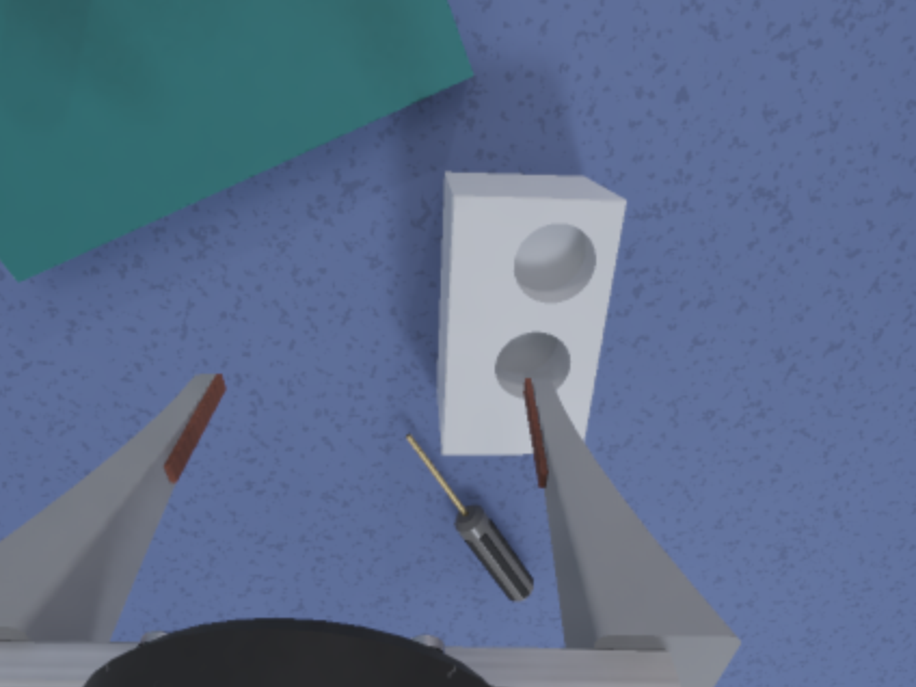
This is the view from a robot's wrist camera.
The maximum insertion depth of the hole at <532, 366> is 2 centimetres.
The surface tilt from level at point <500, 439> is 0°.
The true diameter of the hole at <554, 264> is 3 centimetres.
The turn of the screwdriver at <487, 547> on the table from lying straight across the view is 61°.
